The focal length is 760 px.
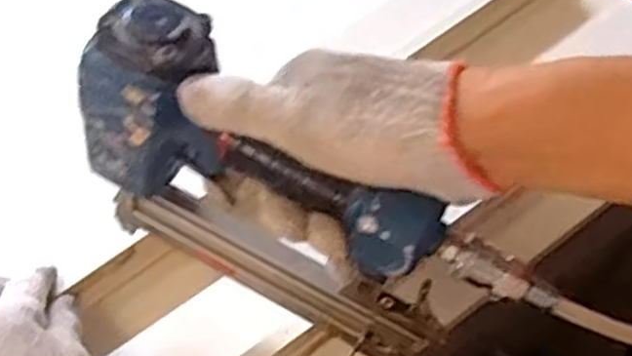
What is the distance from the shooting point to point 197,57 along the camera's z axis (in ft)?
1.237

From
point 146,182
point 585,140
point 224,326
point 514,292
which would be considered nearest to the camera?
point 585,140

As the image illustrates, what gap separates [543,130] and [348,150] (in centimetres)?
8.6

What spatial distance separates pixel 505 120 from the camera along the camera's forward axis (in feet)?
1.112

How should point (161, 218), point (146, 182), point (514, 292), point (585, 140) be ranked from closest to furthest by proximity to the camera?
point (585, 140)
point (514, 292)
point (146, 182)
point (161, 218)

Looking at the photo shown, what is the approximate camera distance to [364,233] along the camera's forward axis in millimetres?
370

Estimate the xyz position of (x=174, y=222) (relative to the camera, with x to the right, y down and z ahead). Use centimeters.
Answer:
(-8.7, 2.8, 46.2)

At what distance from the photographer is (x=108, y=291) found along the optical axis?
538 mm

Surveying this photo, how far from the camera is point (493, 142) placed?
13.50 inches

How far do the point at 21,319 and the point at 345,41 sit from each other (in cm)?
51.2

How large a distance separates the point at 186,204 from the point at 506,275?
19.4cm

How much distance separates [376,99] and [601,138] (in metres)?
0.097

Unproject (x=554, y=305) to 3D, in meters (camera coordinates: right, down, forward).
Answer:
(0.117, 0.063, 0.381)

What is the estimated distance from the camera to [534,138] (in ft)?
1.113

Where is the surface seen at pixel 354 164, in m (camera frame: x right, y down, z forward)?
(0.018, -0.006, 0.354)

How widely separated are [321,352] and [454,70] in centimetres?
22.7

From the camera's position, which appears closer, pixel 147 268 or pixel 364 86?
pixel 364 86

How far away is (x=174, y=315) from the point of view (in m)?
0.529

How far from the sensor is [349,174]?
1.177ft

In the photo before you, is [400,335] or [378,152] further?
[400,335]

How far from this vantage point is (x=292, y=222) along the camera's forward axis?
1.275ft

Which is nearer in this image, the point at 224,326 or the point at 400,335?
the point at 400,335

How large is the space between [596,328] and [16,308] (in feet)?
1.041
